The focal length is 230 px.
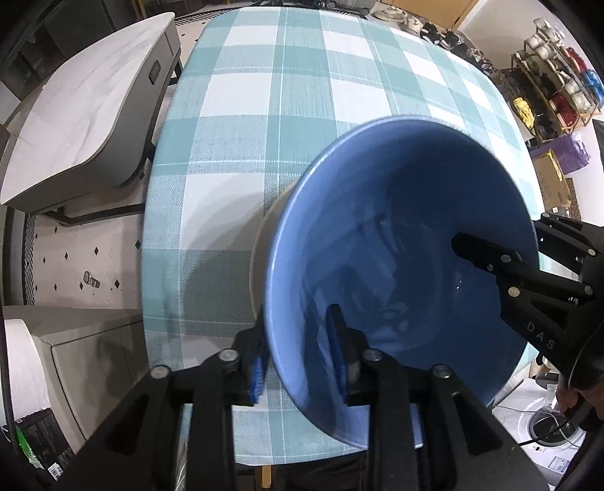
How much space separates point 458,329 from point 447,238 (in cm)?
6.9

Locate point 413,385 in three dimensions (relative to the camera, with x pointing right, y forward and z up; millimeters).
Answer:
(40, 66, -48)

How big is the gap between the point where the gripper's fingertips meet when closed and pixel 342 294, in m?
0.028

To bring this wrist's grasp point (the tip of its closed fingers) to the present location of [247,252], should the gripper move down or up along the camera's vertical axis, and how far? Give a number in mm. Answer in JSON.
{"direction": "up", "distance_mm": 34}

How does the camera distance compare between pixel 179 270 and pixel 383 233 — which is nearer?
pixel 383 233

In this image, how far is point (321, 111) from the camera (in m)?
0.214

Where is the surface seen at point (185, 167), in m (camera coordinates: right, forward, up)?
(-0.106, 0.186, 0.077)

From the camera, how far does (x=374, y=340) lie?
0.468 ft

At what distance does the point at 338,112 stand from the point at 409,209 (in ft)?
0.477

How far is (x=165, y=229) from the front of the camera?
0.176 metres

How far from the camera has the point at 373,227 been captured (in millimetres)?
142

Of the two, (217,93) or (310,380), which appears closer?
(310,380)

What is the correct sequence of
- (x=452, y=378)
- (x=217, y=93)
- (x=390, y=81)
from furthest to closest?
1. (x=390, y=81)
2. (x=217, y=93)
3. (x=452, y=378)

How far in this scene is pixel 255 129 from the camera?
7.88 inches

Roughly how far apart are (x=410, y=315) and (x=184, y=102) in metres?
0.298

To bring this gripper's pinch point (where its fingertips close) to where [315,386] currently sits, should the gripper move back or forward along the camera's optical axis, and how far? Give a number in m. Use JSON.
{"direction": "back", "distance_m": 0.045}

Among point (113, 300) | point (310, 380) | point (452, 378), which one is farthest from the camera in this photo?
point (113, 300)

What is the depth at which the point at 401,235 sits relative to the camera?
0.489 ft

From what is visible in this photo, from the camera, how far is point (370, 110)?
224 mm

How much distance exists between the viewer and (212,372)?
68mm

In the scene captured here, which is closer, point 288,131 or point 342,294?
point 342,294

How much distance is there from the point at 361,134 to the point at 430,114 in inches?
10.53

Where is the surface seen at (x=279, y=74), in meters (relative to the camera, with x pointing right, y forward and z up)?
(-0.025, 0.214, 0.206)

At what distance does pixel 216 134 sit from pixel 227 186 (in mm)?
60

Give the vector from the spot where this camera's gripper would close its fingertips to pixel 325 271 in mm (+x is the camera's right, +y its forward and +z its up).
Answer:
(14, 0, 23)

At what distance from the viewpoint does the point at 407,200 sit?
0.454 ft

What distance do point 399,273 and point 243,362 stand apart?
0.120 m
